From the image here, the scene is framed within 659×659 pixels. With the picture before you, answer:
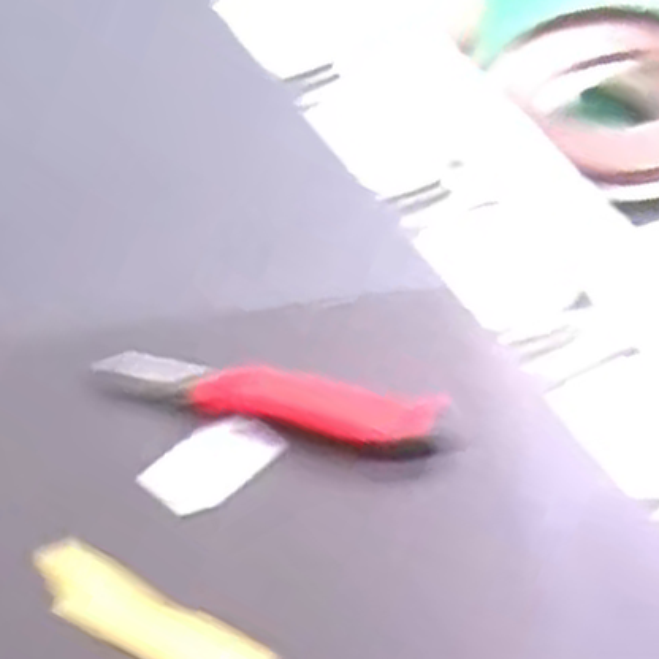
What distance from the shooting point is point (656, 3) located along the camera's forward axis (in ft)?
8.43

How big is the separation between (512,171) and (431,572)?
0.39 m

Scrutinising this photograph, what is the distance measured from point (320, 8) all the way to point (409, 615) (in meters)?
0.61

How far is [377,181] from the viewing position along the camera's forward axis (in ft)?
3.15

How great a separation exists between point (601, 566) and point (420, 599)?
0.11 metres

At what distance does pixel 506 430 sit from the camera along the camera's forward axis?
2.403ft

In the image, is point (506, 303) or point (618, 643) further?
point (506, 303)

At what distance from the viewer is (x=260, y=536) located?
2.392ft

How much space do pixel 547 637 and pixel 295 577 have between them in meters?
0.15

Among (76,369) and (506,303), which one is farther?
(506,303)

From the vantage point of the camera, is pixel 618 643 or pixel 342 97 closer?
pixel 618 643

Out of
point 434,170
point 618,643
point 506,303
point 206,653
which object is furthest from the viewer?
point 434,170

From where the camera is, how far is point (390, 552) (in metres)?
0.73

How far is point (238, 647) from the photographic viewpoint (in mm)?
650

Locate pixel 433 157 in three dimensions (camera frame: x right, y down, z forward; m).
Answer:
(0.081, -0.134, 0.994)

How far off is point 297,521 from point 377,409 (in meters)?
0.08

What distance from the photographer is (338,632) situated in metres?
0.72

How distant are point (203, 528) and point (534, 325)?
0.29 m

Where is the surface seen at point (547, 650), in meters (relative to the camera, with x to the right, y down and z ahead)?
(0.126, 0.186, 0.721)

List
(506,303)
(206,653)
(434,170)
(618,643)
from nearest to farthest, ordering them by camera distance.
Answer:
(206,653) → (618,643) → (506,303) → (434,170)

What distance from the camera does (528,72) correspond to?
217.3cm

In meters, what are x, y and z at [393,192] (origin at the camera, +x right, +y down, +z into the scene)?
(0.048, -0.103, 0.953)

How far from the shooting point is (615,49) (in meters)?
2.14
